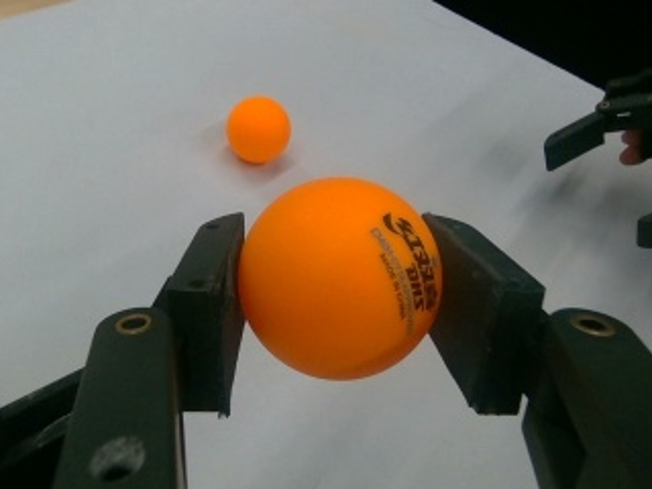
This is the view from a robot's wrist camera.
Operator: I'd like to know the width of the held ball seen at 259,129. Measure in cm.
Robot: About 3.8cm.
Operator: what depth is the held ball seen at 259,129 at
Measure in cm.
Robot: About 26.2cm.
